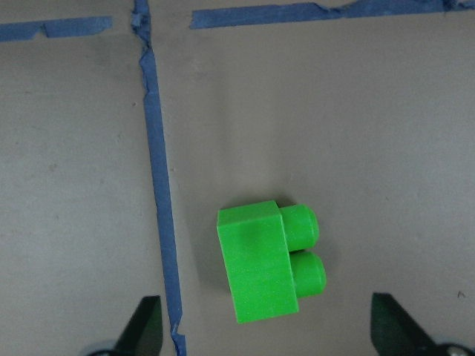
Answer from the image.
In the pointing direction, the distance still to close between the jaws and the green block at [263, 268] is 3.7 centimetres.
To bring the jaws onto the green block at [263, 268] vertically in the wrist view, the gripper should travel 0.4 centimetres up.
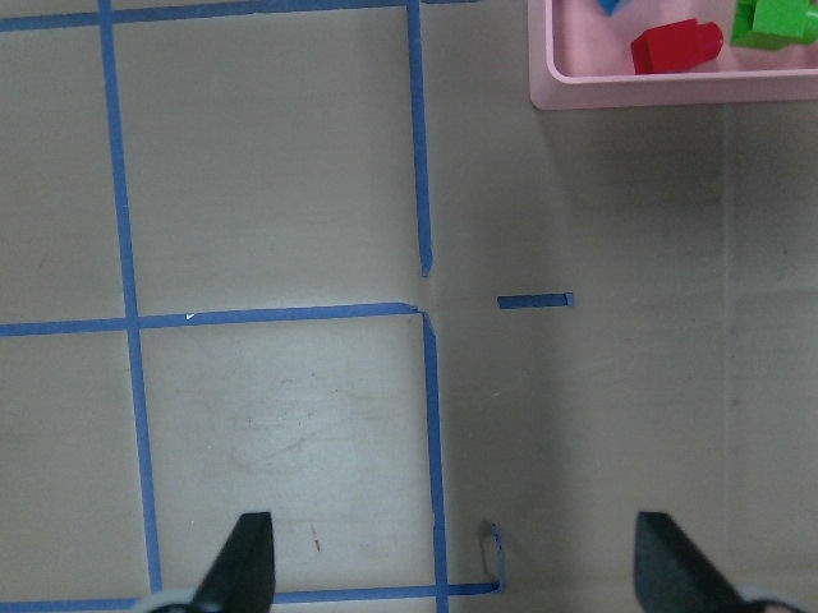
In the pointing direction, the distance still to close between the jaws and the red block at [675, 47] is 29.3 centimetres.
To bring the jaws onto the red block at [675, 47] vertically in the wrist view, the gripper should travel 21.8 centimetres up.
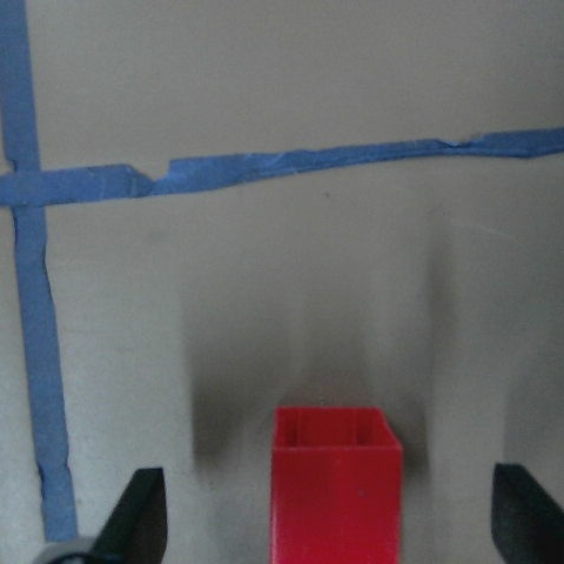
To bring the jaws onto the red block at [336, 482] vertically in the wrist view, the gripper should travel 1.4 centimetres up.
